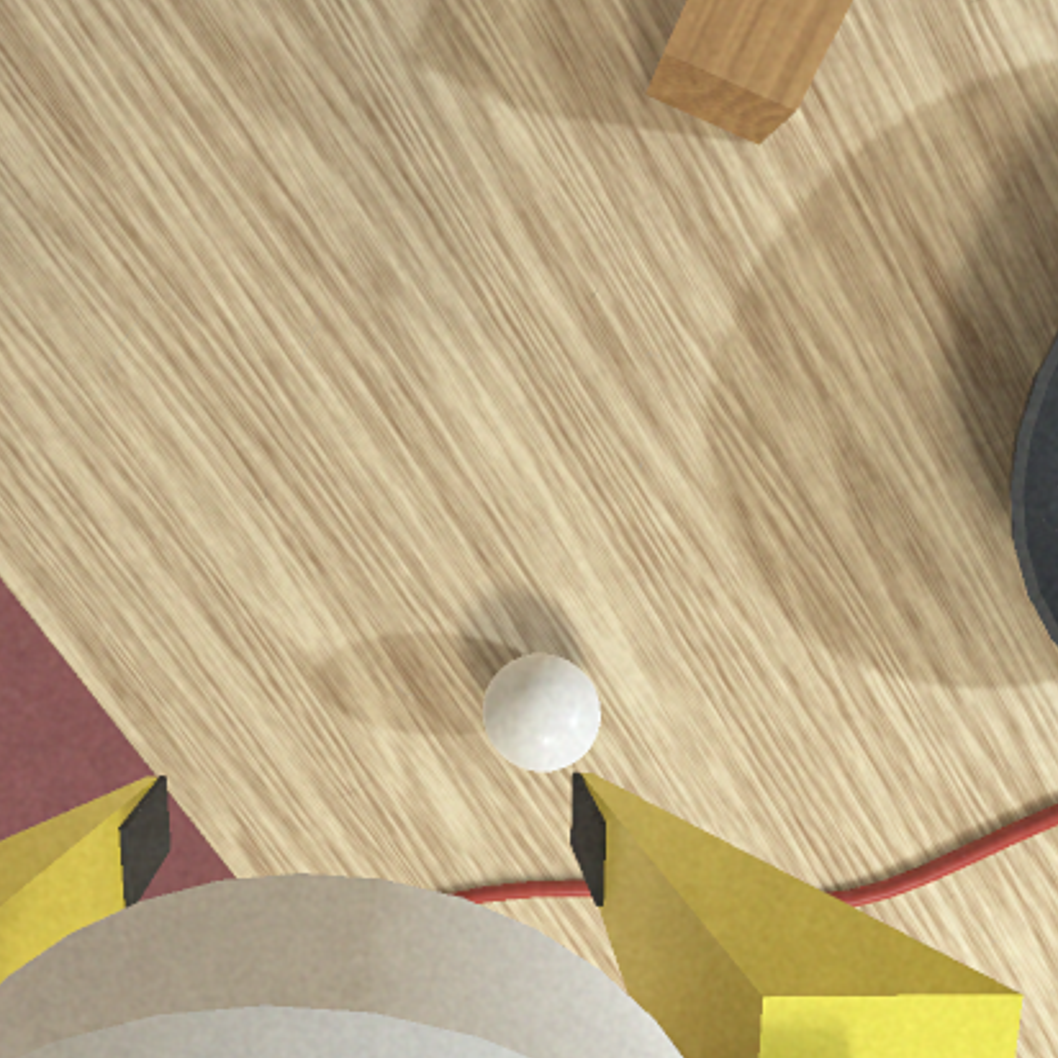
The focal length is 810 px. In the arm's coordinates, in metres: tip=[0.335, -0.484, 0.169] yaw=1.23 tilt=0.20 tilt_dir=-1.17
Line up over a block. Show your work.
Block: pixel (751, 50)
Going straight down, the gripper lands at: (435, 627)
Offset right in the picture: about 0.083 m
Offset up in the picture: about 0.167 m
Picture right, in the arm's axes = (cos(yaw), sin(yaw)) = (cos(1.23), sin(1.23)) = (0.334, 0.942)
Picture up, in the arm's axes = (-sin(yaw), cos(yaw)) = (-0.942, 0.334)
Move = offset right * picture right + offset up * picture up = 0.083 * (0.334, 0.942) + 0.167 * (-0.942, 0.334) = (-0.130, 0.134) m
New position = tip + move = (0.335, -0.484) + (-0.130, 0.134) = (0.205, -0.350) m
Length of the move = sqrt((-0.130)^2 + 0.134^2) = 0.187 m
Lined up before the move (within 0.02 m)? 0.187 >= 0.02, so no
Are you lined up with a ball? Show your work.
Ball: pixel (540, 712)
Going straight down, the gripper lands at: (435, 627)
Offset right in the picture: about 0.039 m
Offset up in the picture: about -0.014 m
Picture right, in the arm's axes = (cos(yaw), sin(yaw)) = (cos(1.23), sin(1.23)) = (0.334, 0.942)
Picture up, in the arm's axes = (-sin(yaw), cos(yaw)) = (-0.942, 0.334)
Move = offset right * picture right + offset up * picture up = 0.039 * (0.334, 0.942) + (-0.014) * (-0.942, 0.334) = (0.026, 0.032) m
New position = tip + move = (0.335, -0.484) + (0.026, 0.032) = (0.361, -0.452) m
Length of the move = sqrt(0.026^2 + 0.032^2) = 0.041 m
Lined up (within 0.02 m)? 0.041 >= 0.02, so no
